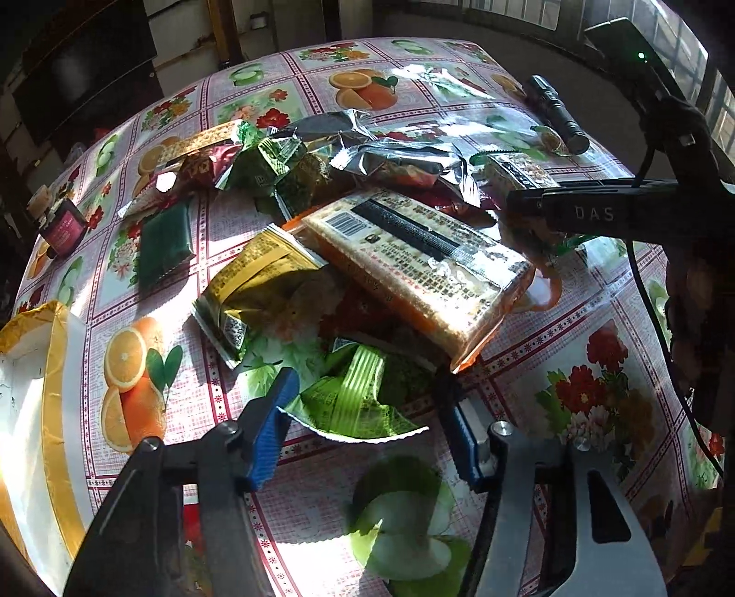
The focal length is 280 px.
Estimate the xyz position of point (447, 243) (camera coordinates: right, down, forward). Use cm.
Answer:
(3.6, -2.6, 11.8)

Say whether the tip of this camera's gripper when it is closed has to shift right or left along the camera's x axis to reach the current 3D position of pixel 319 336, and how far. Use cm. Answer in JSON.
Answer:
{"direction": "left", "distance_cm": 2.2}

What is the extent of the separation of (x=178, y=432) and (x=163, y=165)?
0.243 metres

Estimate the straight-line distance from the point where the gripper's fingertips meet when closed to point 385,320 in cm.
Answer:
2.9

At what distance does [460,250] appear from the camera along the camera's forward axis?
0.115 meters

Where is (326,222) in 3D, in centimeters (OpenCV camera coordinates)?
(-1.9, -4.0, 13.5)

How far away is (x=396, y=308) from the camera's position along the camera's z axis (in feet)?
0.359

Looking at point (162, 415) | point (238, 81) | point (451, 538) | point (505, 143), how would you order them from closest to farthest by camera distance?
point (451, 538)
point (162, 415)
point (505, 143)
point (238, 81)

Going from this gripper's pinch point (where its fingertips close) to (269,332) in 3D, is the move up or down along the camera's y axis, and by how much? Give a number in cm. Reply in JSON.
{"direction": "up", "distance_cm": 2.0}

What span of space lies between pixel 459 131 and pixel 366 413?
0.873ft

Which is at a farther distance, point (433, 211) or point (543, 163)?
point (543, 163)

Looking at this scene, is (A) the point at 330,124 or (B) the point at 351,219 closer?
(B) the point at 351,219

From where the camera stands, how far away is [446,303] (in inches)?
3.83

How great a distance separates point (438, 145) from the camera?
6.76 inches

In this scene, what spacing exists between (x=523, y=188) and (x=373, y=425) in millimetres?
165

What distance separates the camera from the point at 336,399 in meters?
0.095

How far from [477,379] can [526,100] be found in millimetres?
402

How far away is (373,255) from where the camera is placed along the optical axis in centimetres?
11.6

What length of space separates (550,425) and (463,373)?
55 mm

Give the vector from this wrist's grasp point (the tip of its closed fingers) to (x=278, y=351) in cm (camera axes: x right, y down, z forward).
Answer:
(-4.2, -1.2, 0.2)

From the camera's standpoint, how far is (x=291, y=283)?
12.9cm

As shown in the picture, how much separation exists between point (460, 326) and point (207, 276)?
0.146 m

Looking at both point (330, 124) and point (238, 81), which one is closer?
point (330, 124)

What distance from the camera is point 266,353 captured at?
132 millimetres

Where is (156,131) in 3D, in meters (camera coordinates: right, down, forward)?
(-0.267, -0.221, 0.237)

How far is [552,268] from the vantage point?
153 millimetres

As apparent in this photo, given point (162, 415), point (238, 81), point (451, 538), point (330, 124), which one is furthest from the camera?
point (238, 81)
